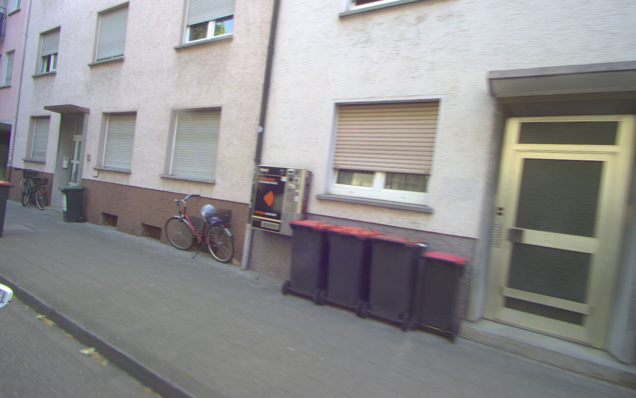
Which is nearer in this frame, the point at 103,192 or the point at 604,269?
the point at 604,269

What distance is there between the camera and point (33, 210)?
33.5 ft

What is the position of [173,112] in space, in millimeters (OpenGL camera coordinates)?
(-3249, 2040, -7267)

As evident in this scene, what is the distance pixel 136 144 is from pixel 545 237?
828 centimetres

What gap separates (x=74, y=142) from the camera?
993 centimetres

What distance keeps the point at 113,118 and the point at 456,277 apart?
916cm

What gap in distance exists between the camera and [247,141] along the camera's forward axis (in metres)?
5.99

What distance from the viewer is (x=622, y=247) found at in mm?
3500

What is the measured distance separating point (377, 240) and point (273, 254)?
2.28 metres

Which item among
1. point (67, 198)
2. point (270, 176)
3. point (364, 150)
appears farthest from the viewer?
point (67, 198)

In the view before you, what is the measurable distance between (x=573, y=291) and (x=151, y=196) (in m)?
7.77

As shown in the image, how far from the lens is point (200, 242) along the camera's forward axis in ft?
20.2

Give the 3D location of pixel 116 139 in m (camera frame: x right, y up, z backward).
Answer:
(-5.33, 1.72, -8.58)

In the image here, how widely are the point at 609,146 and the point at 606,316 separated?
179cm

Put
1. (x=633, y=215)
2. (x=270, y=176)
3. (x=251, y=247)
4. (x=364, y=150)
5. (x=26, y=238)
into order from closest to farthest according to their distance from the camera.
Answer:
(x=633, y=215), (x=364, y=150), (x=270, y=176), (x=251, y=247), (x=26, y=238)

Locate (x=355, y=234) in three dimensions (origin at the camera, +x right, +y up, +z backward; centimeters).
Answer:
(45, -33, -407)

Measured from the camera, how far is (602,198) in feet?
11.7

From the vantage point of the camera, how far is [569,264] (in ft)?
12.3

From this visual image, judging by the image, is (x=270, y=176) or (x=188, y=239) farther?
(x=188, y=239)

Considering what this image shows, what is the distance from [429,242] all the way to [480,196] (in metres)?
0.83

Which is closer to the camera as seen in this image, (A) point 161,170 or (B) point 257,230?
(B) point 257,230

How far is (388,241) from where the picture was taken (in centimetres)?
380

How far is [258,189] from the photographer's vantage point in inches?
217
